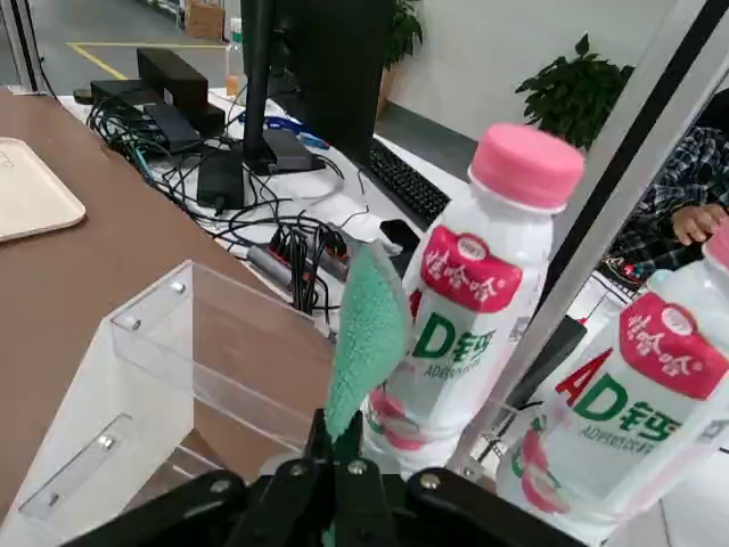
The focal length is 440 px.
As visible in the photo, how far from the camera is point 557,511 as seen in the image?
22.3 cm

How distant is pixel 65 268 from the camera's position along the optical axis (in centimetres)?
58.3

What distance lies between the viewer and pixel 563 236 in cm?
29.8

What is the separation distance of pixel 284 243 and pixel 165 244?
0.180m

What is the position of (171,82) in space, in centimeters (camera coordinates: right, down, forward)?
(-41.4, -41.0, 93.1)

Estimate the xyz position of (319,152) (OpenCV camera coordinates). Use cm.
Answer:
(-11.4, -30.1, 107.7)

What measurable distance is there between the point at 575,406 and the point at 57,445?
0.297 m

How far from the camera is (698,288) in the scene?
165 millimetres

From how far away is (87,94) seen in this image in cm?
101.4

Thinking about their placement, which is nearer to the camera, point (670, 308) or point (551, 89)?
point (670, 308)

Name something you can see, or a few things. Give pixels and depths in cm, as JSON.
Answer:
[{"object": "black keyboard", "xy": [412, 182], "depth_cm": 101.8}, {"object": "pale wall", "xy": [501, 45], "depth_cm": 298.5}]

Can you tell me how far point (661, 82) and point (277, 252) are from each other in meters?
0.538

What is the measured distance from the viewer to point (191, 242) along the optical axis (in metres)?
0.689

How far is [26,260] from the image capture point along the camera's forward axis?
1.896 ft

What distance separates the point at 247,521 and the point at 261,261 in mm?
614

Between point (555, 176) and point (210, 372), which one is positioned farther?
point (210, 372)

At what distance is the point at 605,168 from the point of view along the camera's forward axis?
26.8cm

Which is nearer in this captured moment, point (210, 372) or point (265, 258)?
point (210, 372)
